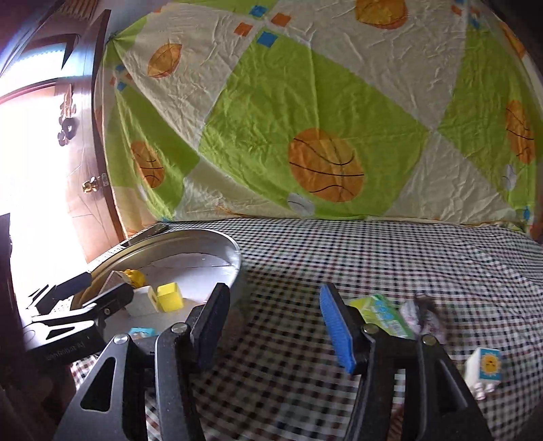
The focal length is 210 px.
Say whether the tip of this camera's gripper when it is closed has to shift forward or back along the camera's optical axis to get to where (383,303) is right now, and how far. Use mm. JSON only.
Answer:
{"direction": "forward", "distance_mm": 62}

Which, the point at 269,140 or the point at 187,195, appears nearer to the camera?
the point at 269,140

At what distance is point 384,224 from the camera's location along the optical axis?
416 mm

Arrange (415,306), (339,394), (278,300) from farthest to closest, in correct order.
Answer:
(278,300), (415,306), (339,394)

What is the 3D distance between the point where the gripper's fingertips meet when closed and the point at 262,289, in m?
0.16

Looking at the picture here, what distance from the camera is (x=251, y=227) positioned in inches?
19.34

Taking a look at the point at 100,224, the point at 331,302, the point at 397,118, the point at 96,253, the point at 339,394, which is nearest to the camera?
the point at 331,302

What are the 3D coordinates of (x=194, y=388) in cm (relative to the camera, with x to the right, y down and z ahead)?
(-7.5, 14.7, 14.7)

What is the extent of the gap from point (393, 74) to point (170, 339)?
0.49 metres

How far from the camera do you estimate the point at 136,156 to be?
518 millimetres

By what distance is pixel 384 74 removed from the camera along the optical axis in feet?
0.90

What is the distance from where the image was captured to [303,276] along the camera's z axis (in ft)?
0.98

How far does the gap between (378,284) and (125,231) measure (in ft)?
2.67

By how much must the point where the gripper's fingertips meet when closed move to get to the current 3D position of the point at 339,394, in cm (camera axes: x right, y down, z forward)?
(5.4, 10.1, 0.3)

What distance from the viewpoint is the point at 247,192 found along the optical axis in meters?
0.50

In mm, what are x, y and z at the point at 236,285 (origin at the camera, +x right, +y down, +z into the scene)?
(-37, 52, 201)

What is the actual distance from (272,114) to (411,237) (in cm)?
37.4

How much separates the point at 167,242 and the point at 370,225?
16.56 inches

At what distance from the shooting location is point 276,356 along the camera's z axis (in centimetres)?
18.1

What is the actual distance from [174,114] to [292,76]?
0.32m

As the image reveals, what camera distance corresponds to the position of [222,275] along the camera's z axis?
31.5cm

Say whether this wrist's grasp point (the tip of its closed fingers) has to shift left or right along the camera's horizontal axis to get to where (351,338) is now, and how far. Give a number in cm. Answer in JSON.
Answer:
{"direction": "right", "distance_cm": 3.0}

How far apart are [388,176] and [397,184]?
0.03 m

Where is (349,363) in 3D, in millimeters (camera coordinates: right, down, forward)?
(29, 49, 64)

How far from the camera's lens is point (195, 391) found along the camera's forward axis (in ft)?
0.47

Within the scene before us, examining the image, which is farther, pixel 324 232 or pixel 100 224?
pixel 100 224

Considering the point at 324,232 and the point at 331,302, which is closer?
the point at 331,302
